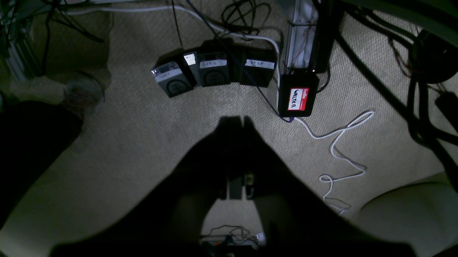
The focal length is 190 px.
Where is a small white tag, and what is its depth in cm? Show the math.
Pixel: (252, 63)
Opposite edges: (246, 62), (274, 65)
Apparent span = √((274 - 246)² + (65 - 62)²) = 28 px
Real span ≈ 7.1 cm
Depth = focal length × real span / apparent span = 190 × 7.1 / 28 = 48.2 cm
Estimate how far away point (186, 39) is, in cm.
47.4
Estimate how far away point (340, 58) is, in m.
0.494
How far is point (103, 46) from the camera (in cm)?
49.7
